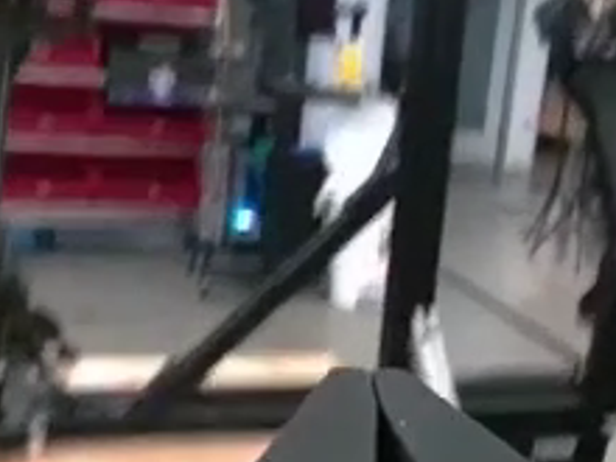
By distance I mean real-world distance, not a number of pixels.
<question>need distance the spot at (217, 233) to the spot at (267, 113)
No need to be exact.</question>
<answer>74 centimetres.</answer>
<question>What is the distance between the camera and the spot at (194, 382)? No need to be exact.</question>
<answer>75 centimetres.</answer>
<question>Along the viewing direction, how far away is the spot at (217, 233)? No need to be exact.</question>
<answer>486 centimetres.</answer>
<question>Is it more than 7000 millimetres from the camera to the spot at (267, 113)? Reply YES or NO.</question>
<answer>NO.</answer>
